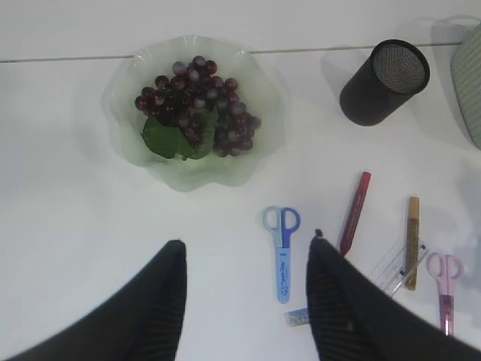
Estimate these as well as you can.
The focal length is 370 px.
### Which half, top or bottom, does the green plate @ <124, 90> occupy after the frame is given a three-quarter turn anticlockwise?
top

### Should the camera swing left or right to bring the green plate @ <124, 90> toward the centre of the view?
left

